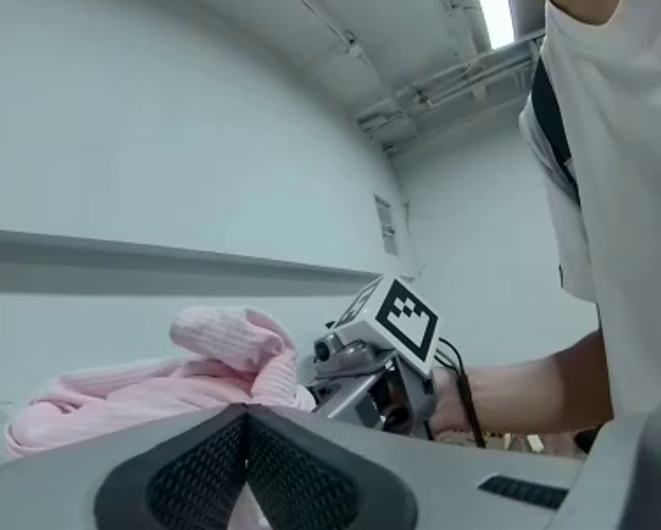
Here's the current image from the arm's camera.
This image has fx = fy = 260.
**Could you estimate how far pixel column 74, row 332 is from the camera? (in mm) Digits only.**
547

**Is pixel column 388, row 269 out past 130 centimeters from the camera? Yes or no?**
Yes.

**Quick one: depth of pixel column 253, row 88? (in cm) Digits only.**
130.9

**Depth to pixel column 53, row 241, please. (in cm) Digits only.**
48.4

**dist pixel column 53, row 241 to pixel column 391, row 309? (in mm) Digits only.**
864

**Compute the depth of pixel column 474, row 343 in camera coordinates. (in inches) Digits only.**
95.7

